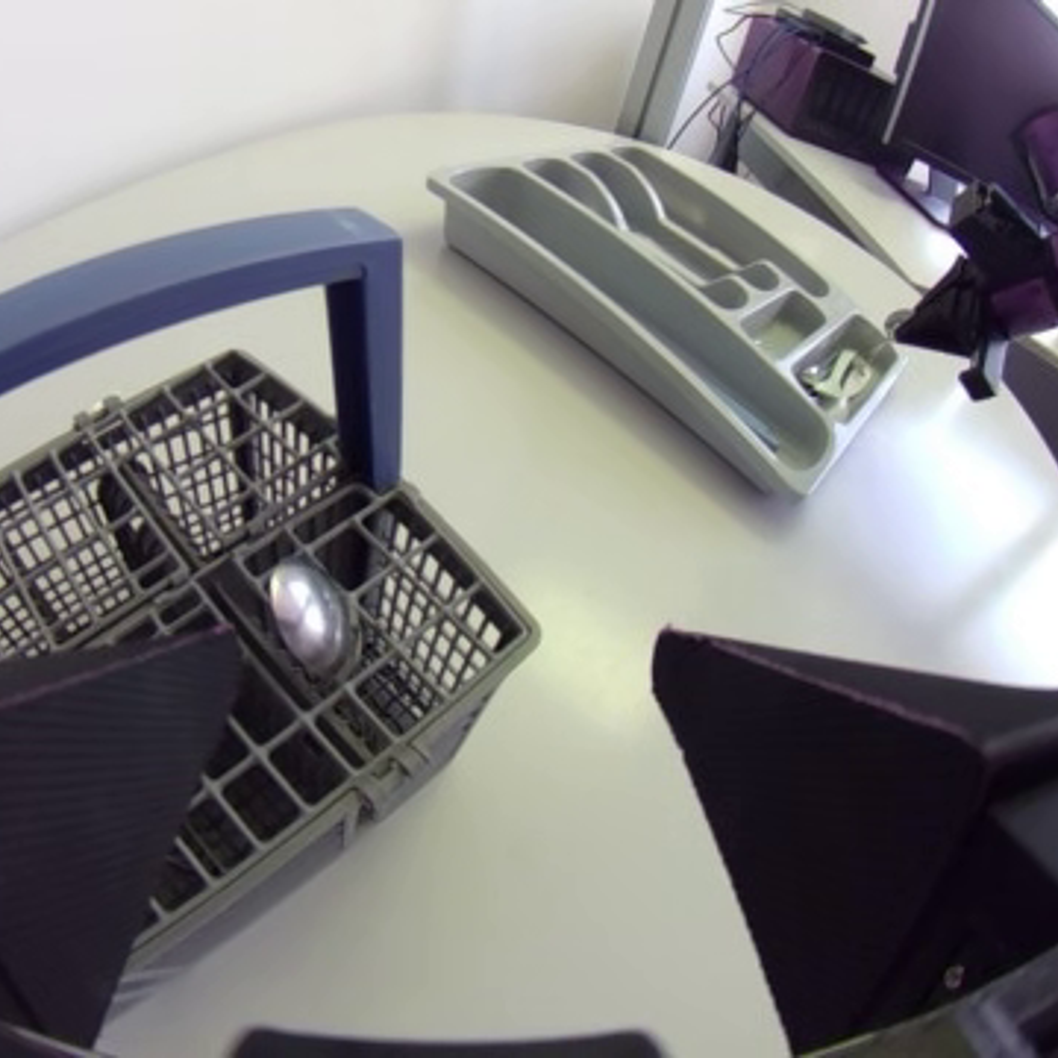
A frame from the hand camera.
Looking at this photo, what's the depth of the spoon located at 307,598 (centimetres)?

Approximately 14.4cm.

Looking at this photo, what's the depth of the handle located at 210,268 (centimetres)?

Approximately 10.5cm.

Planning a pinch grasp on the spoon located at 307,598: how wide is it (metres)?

That'd be about 0.017m.

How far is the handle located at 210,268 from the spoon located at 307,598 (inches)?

Close to 2.9in.

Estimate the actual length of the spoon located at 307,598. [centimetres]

Approximately 2.8cm.

